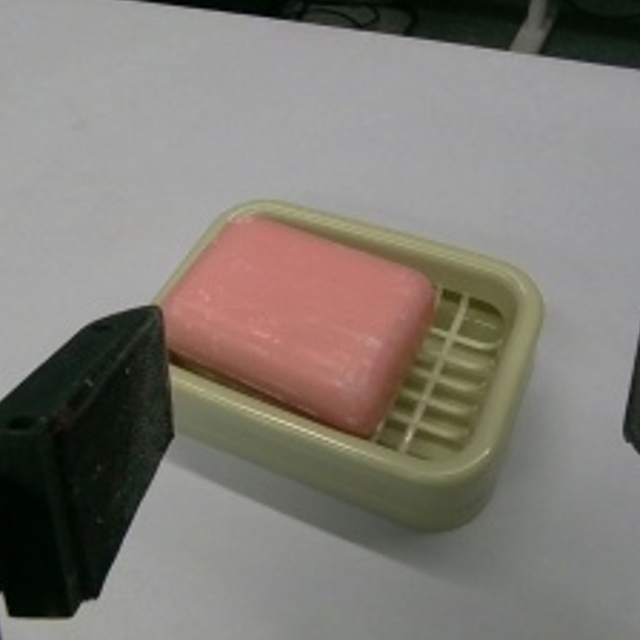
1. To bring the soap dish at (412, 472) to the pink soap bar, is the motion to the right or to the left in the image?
left
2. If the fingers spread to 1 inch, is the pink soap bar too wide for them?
Yep.
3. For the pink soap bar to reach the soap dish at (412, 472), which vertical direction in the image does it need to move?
down
